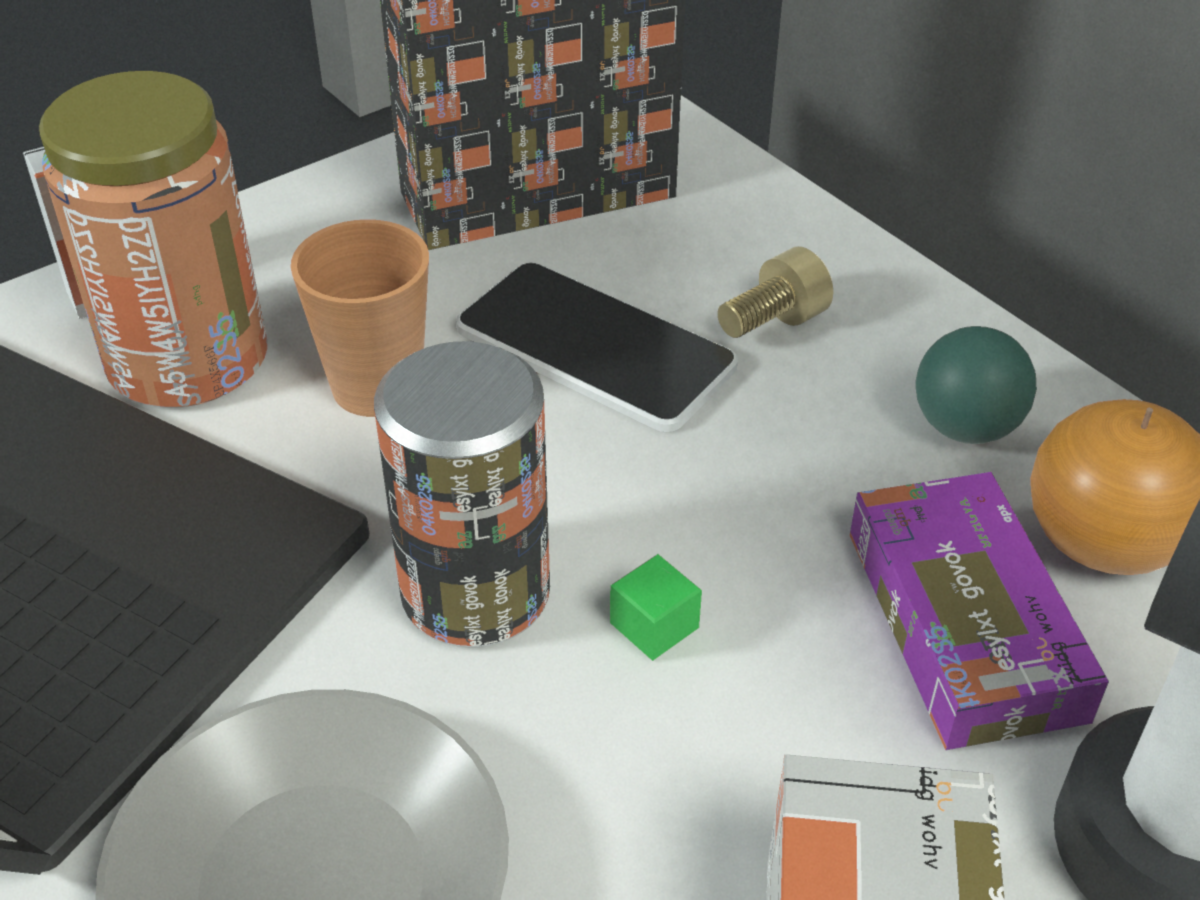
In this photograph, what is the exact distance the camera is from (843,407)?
29.60 inches

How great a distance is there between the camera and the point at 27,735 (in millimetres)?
594

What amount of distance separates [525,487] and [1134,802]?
0.254 metres

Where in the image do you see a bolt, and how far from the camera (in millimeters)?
(780, 293), 776 millimeters

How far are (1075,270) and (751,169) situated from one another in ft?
0.792

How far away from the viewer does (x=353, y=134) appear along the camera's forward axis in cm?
241.8

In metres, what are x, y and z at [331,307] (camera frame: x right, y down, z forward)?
(-0.123, -0.065, 0.687)

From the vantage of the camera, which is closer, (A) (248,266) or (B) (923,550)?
(B) (923,550)

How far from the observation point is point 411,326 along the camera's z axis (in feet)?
2.336

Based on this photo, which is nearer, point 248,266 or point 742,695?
point 742,695

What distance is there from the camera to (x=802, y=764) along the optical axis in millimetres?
514

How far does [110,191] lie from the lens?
65.7 cm

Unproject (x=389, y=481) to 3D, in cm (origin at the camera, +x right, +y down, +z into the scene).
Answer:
(-8.3, 1.2, 58.9)

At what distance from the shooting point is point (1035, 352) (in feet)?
2.568

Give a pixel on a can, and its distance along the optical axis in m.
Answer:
(466, 490), 0.571 m

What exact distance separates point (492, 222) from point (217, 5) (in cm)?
209.6

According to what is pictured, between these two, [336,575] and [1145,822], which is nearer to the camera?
[1145,822]

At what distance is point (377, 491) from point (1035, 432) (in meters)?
0.323

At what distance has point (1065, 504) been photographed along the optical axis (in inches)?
25.22
